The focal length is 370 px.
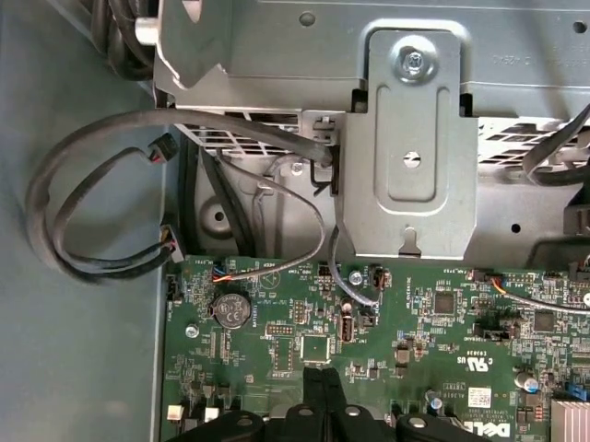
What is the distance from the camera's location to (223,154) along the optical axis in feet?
0.74

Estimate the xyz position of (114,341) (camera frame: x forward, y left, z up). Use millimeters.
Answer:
(163, 81, -52)

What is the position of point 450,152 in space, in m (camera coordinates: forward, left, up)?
(0.131, -0.056, 0.026)

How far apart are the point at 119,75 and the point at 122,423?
16.0cm

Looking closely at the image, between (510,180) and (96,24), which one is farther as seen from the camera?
(510,180)

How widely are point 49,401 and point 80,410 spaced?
0.02m

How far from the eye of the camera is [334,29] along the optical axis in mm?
134

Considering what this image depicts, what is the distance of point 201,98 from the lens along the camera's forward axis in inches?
5.37

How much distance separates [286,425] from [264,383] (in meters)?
0.12

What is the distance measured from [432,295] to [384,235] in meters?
0.10

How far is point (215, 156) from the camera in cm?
22.8

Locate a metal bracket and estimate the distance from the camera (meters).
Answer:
[410,138], 0.132 meters

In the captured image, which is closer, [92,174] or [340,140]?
[92,174]

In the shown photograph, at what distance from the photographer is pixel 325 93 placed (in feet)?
0.44

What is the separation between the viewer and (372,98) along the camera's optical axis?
0.13 meters

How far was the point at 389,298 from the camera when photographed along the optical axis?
8.35 inches

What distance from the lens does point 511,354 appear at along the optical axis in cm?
21.0
